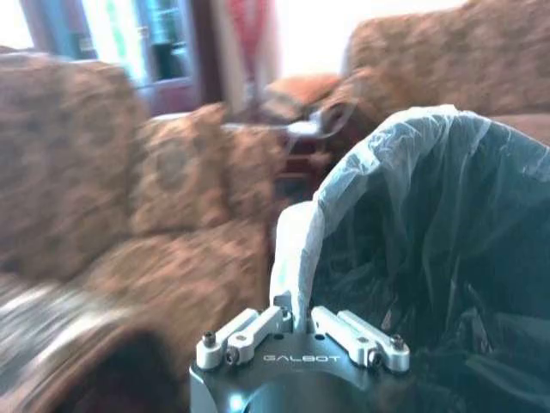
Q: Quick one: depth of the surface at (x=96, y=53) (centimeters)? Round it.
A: Approx. 248 cm
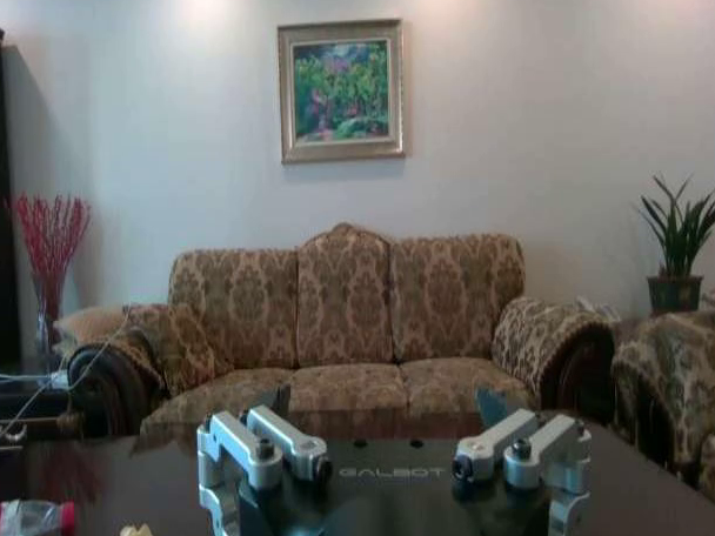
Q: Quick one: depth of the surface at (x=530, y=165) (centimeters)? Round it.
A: Approx. 234 cm
